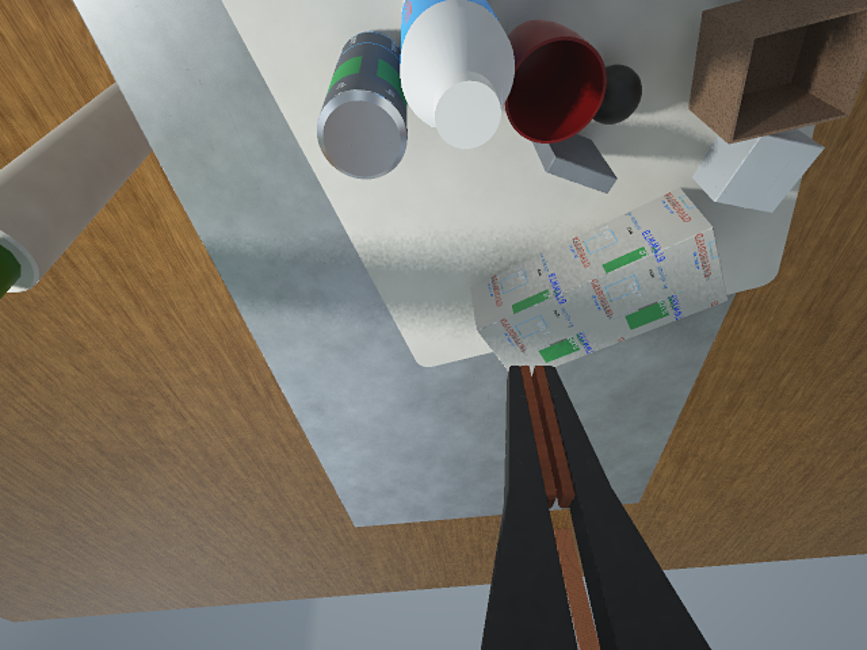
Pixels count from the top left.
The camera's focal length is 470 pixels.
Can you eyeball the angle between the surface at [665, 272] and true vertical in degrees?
90°.

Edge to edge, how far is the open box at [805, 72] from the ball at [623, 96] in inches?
2.0 inches.

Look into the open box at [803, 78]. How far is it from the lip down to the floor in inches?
2.7 inches.

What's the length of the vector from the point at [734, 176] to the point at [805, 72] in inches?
3.5 inches.

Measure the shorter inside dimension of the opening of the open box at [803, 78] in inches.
2.7 inches.

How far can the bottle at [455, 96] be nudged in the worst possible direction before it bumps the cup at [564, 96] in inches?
0.4 inches.

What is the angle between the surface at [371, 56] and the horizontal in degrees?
90°.

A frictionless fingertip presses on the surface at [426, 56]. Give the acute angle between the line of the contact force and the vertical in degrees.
65°.

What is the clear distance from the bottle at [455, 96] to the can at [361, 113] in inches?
0.3 inches.

